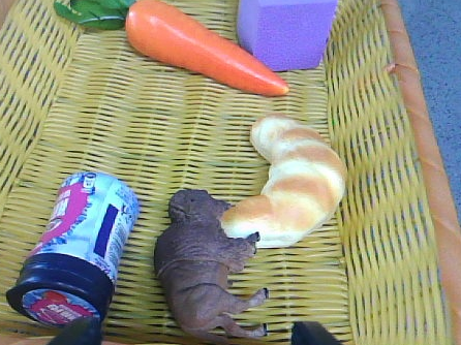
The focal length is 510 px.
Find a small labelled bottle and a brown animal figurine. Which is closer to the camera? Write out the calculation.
Small labelled bottle: at (75, 256), depth ≈ 25.1 cm
Brown animal figurine: at (205, 271), depth ≈ 27.9 cm
Comparison: 25.1 < 27.9
Closer: small labelled bottle
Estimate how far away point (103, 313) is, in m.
0.26
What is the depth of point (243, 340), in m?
0.28
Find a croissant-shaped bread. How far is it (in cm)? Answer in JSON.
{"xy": [292, 183], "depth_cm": 30.6}
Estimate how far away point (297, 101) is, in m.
0.41
